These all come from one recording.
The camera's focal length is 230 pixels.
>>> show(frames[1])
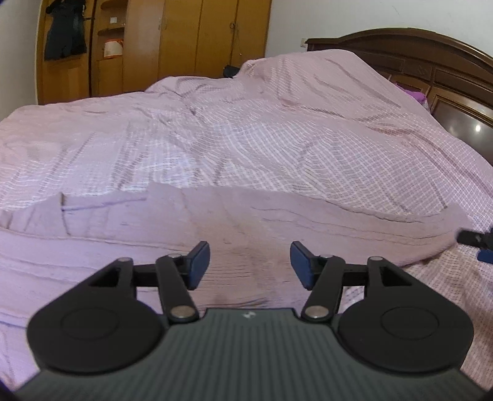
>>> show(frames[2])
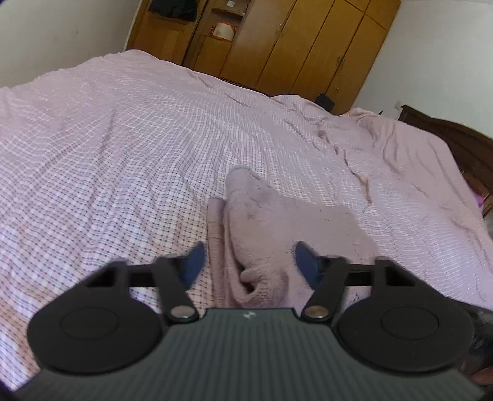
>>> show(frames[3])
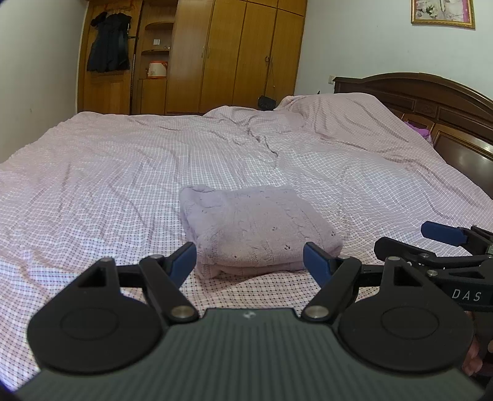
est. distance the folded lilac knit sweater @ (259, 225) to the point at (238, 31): 305 centimeters
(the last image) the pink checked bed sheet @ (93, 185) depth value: 36 centimeters
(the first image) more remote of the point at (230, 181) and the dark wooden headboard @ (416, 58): The dark wooden headboard @ (416, 58)
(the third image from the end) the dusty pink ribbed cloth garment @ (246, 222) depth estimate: 28 centimeters
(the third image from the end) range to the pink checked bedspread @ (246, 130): 55 centimeters
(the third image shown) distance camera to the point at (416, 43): 112 centimeters
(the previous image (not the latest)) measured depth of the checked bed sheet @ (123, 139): 34 centimeters
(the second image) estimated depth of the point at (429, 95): 156 centimeters
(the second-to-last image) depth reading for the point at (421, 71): 166 centimeters
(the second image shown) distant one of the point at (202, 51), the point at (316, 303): The point at (202, 51)
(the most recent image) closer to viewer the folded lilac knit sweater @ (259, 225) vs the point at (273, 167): The folded lilac knit sweater @ (259, 225)
